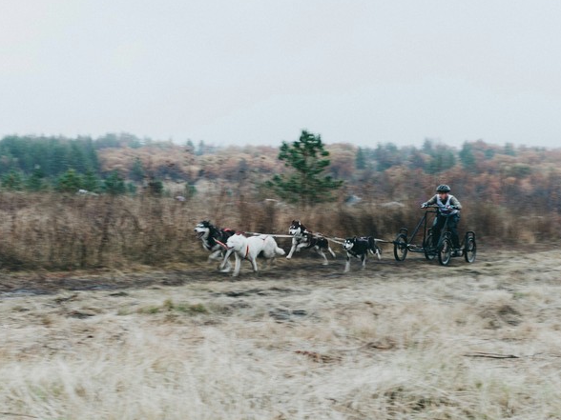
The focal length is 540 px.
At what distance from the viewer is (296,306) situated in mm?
6975

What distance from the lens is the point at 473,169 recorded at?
3445 centimetres

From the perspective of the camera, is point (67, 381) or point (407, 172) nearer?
point (67, 381)

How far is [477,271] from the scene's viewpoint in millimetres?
10772

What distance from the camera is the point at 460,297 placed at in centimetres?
769

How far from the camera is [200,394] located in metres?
3.56

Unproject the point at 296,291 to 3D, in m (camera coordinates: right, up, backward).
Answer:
(0.24, -1.25, -8.23)

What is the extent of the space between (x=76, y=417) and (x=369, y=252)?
8488 millimetres

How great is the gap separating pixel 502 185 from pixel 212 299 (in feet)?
54.2

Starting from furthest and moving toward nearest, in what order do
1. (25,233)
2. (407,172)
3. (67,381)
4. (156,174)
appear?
(407,172)
(156,174)
(25,233)
(67,381)

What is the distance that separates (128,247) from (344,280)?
14.3 ft

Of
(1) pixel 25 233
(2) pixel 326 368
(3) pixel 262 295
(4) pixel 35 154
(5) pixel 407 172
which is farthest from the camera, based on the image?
(4) pixel 35 154

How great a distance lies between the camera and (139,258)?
10.7 m

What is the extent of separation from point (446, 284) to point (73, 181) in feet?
54.7

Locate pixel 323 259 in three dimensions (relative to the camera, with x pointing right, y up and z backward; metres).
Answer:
(0.97, -1.11, -12.11)

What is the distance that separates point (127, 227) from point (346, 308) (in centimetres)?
599

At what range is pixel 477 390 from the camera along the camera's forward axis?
376cm

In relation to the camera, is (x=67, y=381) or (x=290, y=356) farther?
(x=290, y=356)

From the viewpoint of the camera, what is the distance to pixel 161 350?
14.8 feet

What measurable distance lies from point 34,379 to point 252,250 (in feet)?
21.3

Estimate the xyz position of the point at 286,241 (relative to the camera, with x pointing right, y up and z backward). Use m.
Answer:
(0.14, -0.73, -12.47)

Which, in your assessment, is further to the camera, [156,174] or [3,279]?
[156,174]

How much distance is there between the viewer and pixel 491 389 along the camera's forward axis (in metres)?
3.77
